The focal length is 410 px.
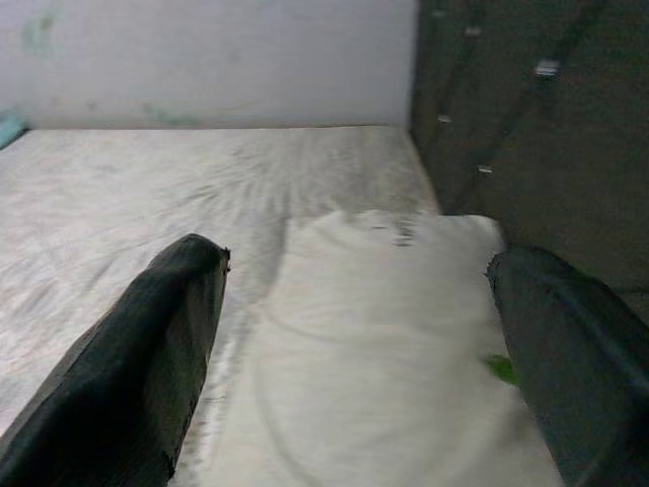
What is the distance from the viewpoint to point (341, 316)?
43.2 cm

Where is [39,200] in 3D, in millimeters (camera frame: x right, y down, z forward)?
(-669, -96, 976)

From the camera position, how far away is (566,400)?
0.074m

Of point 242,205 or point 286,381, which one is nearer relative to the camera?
point 286,381

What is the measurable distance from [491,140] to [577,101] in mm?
211

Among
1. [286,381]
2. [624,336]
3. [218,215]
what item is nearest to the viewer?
[624,336]

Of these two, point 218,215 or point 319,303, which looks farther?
point 218,215

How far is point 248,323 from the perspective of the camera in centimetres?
64.7

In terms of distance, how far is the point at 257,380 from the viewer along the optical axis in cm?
40.7

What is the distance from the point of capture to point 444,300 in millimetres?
435

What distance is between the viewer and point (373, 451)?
311 mm

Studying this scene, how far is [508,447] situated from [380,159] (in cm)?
85.4

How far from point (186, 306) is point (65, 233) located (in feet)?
3.068

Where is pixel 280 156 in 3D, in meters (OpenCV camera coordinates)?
(-0.117, -0.228, 1.127)

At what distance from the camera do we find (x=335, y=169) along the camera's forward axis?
1.051m

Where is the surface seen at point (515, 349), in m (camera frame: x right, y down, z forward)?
(0.043, 0.024, 0.093)

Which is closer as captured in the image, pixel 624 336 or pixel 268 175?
pixel 624 336

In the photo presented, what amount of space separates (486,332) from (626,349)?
370 millimetres

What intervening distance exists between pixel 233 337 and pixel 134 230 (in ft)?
1.260

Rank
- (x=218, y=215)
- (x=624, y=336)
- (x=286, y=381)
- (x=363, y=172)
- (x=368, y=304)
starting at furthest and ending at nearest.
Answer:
(x=363, y=172)
(x=218, y=215)
(x=368, y=304)
(x=286, y=381)
(x=624, y=336)

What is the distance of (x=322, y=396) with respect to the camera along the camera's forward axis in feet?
1.164

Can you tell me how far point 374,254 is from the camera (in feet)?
1.691

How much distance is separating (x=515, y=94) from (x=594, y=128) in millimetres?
174
